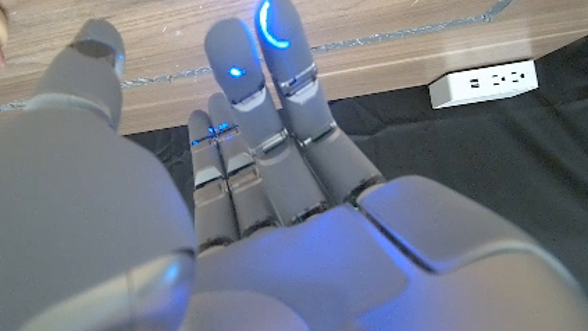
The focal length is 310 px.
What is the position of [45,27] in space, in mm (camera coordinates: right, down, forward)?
(-186, -95, 207)

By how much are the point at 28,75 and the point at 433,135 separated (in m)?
0.63

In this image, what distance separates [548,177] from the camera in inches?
23.66

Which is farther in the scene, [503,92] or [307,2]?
[503,92]

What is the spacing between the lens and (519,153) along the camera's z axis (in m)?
0.61

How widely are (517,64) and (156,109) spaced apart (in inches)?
23.15

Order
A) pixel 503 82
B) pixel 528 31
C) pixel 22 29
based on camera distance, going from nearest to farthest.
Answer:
pixel 22 29, pixel 528 31, pixel 503 82

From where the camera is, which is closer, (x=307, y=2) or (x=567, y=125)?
(x=307, y=2)

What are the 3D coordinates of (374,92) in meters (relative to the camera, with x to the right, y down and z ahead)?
(0.147, -0.128, 0.613)

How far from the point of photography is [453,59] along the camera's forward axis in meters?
0.49

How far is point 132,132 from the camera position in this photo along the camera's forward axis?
56.7 centimetres

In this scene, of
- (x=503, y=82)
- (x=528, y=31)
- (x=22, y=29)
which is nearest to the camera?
(x=22, y=29)

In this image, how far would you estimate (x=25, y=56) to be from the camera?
0.781 ft

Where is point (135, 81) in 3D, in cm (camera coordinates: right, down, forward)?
(-18.6, -9.0, 33.9)

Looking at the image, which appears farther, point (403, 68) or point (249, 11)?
point (403, 68)

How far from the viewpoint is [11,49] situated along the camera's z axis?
22.5 cm

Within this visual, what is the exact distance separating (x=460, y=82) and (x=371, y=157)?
0.18 m

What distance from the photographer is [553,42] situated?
50.5cm

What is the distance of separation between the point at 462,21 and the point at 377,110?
27.2 centimetres

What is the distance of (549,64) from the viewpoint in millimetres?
591

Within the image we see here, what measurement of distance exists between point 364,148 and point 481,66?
0.22m

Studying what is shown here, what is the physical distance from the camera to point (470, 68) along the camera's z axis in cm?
55.9

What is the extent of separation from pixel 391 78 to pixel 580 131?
330 mm
